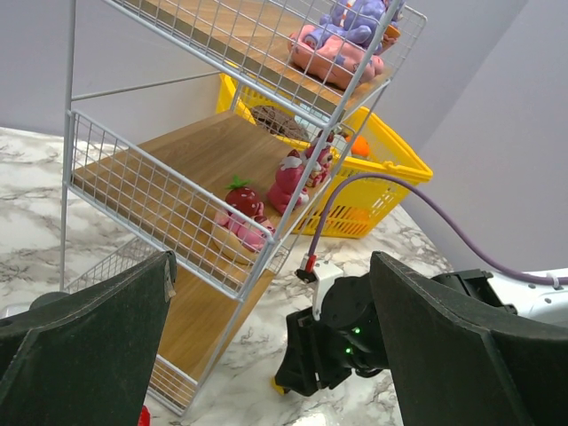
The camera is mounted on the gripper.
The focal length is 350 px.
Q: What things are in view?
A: Wire shelf, small toys, plastic basket, robot arm, gripper fingers
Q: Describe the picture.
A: A tilted view past two dark gripper fingers shows a wire rack holding small toys, with a yellow basket behind it and a black and white robot arm on a marbled surface.
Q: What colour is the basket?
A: Yellow
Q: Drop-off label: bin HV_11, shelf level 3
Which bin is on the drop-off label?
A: HV_11
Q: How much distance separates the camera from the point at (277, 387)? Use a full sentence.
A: In this image, the depth of the point at (277, 387) is roughly 507 mm.
